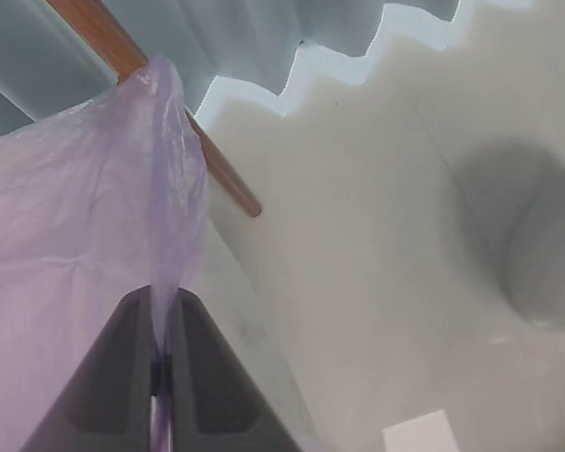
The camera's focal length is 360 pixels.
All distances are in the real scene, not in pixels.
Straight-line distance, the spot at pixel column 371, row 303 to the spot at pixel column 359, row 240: 95 mm.
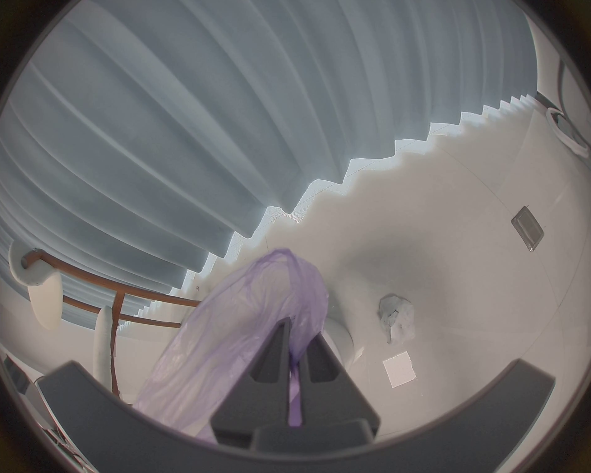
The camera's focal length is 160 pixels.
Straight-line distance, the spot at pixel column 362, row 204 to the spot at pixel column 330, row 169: 174 mm.
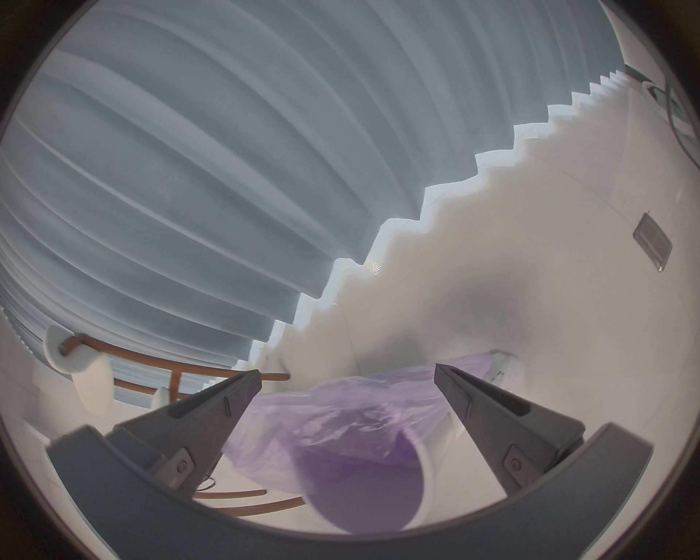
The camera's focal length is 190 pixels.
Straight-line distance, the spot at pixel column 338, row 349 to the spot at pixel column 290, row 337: 234 mm.
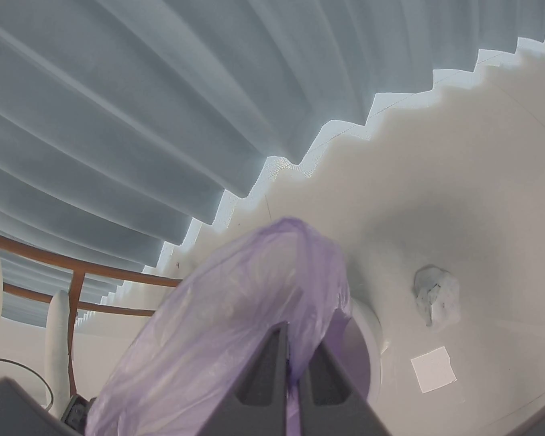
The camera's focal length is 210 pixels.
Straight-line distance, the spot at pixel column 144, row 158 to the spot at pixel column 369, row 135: 577 mm.
